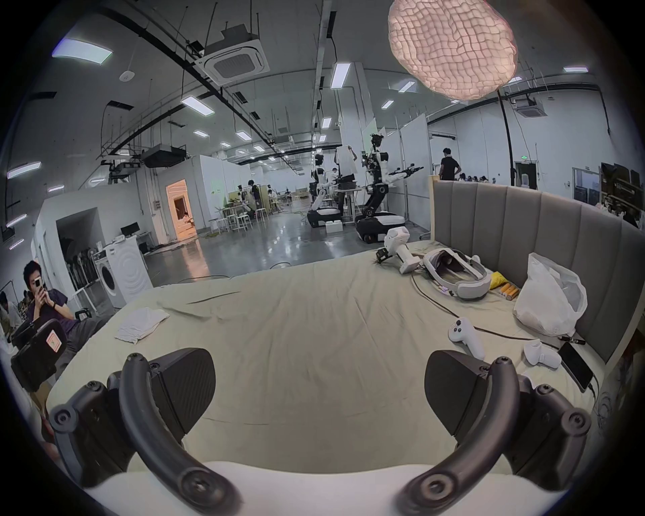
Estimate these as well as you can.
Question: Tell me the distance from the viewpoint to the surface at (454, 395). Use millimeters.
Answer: 53

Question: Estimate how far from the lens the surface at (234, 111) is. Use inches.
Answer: 152.7

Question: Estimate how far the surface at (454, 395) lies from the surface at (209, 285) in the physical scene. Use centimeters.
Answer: 103.7

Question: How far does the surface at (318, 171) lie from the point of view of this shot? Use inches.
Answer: 141.6

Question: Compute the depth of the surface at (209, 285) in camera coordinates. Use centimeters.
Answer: 86.8

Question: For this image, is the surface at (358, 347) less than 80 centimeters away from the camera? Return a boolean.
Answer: true

